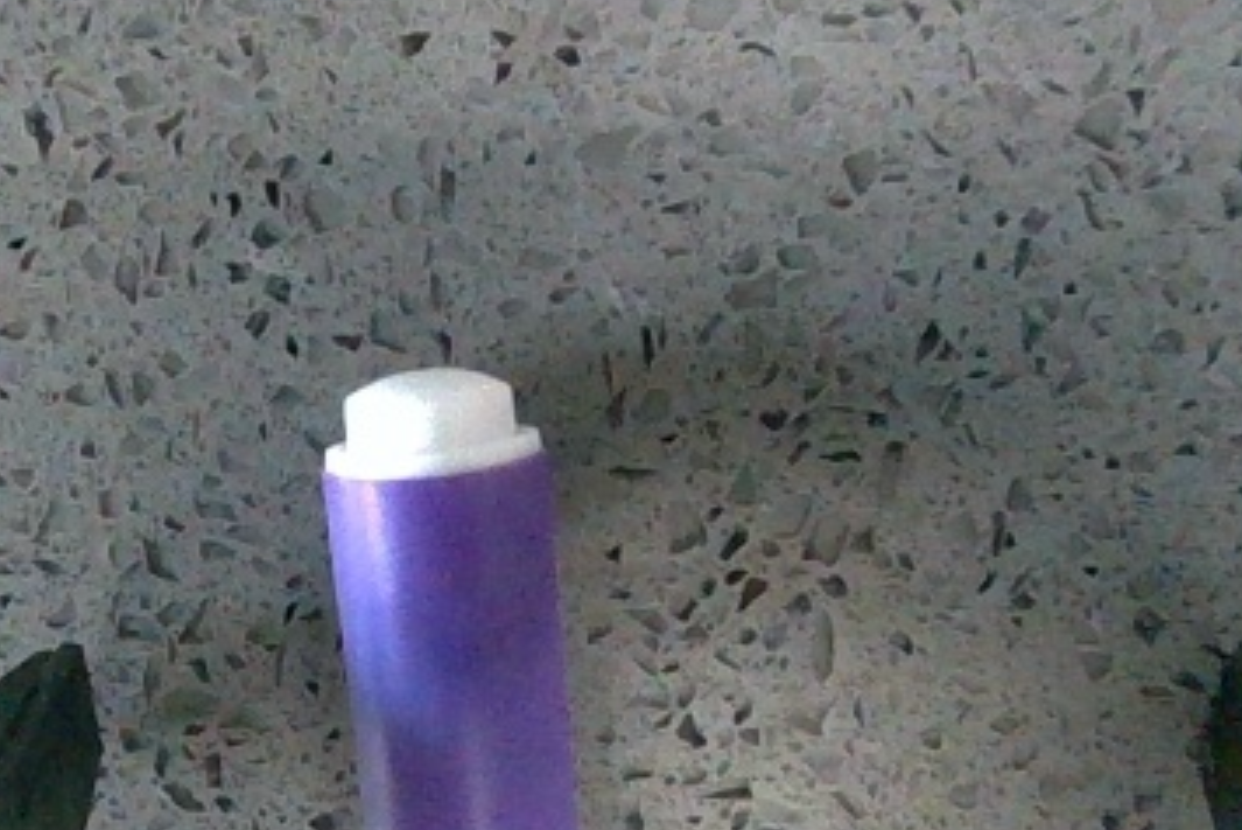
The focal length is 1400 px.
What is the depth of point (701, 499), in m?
0.102
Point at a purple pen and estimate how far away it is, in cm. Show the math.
Location: (435, 481)
Edges: (364, 813), (577, 795)
Apparent size = √((577 − 364)² + (813 − 795)²) = 214 px
True size ≈ 1.5 cm
Distance = focal length × true size ÷ apparent size = 1400 × 1.5 ÷ 214 = 9.8 cm
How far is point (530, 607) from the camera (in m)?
0.095
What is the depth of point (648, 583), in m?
0.103
